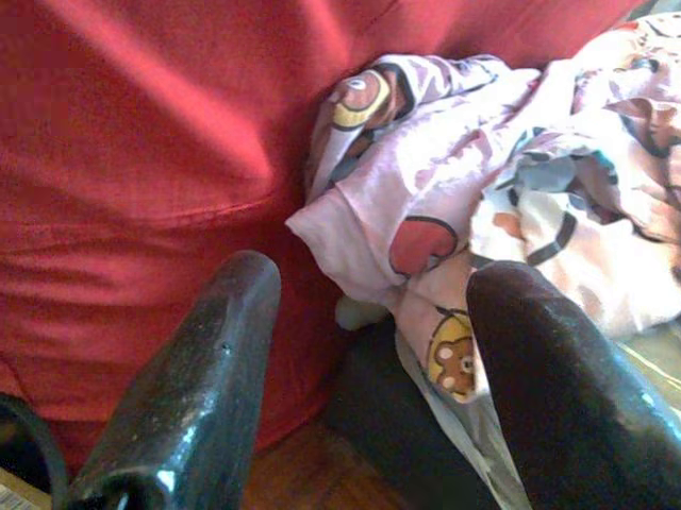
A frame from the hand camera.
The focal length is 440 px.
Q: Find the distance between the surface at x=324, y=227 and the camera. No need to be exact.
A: The z-distance from the camera to the surface at x=324, y=227 is 13 inches.
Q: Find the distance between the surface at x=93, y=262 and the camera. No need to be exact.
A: The z-distance from the camera to the surface at x=93, y=262 is 10 inches.
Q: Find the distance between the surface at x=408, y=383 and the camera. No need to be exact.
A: The z-distance from the camera to the surface at x=408, y=383 is 18 inches.
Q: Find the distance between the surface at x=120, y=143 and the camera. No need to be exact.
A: The z-distance from the camera to the surface at x=120, y=143 is 8 inches.
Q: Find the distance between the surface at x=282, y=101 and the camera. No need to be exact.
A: The z-distance from the camera to the surface at x=282, y=101 is 11 inches.
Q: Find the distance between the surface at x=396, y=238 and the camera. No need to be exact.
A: The z-distance from the camera to the surface at x=396, y=238 is 13 inches.
